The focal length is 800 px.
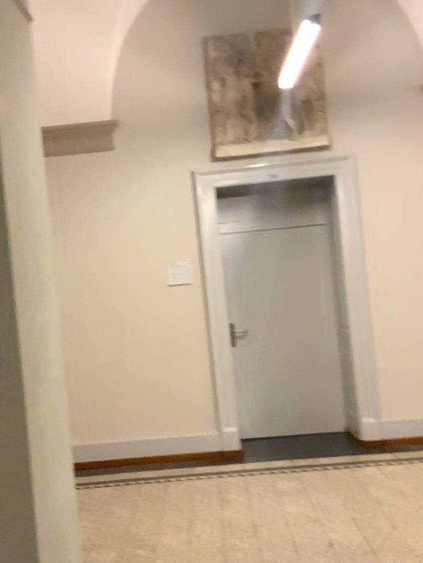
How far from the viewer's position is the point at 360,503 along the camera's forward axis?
5.06m

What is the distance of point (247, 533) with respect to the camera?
15.4 ft

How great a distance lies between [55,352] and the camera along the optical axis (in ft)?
10.7

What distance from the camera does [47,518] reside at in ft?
9.65

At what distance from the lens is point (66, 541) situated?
2.97 m
